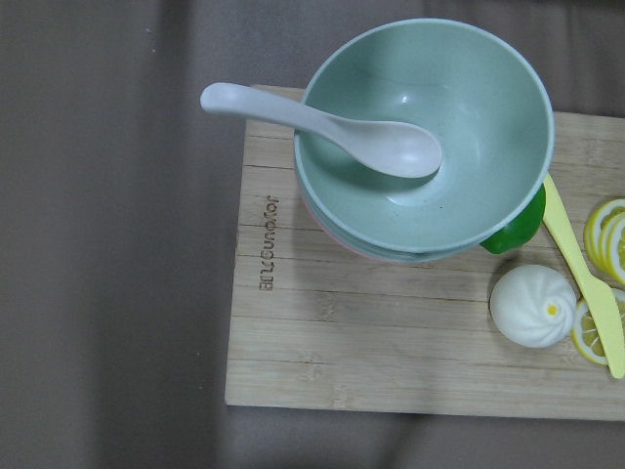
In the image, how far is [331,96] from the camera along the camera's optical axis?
0.892ft

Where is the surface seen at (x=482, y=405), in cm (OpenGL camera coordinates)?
(12.8, -13.1, -34.3)

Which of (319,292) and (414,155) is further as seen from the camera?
(319,292)

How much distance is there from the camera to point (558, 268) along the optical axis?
353 mm

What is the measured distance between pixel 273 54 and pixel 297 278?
0.592ft

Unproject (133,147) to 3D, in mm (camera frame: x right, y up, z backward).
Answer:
(-139, 66, -348)

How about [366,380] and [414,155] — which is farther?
[366,380]

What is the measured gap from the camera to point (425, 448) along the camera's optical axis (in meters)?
0.34

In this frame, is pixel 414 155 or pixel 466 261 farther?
pixel 466 261

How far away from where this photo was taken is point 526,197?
0.23 meters

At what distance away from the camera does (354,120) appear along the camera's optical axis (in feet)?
0.89

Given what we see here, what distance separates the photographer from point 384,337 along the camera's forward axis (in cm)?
34.0

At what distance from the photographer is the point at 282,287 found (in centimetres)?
33.6

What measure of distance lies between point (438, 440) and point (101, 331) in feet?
0.88

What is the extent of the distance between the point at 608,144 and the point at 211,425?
38.2cm

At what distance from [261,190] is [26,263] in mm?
183

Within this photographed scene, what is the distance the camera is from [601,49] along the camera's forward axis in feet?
1.25

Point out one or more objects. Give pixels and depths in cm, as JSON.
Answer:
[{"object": "green bowl", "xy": [488, 127], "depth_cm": 27.4}, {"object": "wooden board", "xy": [391, 332], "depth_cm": 34.1}, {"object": "white spoon", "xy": [322, 123], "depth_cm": 25.6}]
